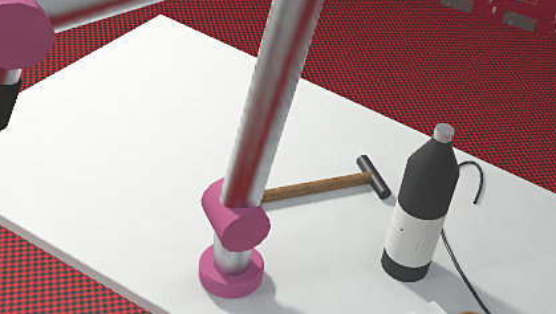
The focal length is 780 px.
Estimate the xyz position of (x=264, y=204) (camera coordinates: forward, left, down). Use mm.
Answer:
(1483, 25, 91)

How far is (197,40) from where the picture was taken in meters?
1.91

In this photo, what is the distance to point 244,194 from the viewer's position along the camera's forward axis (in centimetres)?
118.1

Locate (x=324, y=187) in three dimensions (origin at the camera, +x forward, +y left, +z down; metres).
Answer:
(1.508, -0.090, 0.059)

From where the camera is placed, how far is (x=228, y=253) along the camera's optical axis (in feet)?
4.12

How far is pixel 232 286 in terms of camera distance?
127.5 centimetres

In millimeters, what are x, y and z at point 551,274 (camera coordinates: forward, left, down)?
(1406, -510, 220)

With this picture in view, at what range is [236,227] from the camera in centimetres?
119.6

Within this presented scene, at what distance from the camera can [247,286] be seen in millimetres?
1285

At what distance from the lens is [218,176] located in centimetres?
153.2

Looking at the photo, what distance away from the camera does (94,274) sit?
4.369 feet

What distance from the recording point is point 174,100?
1712mm
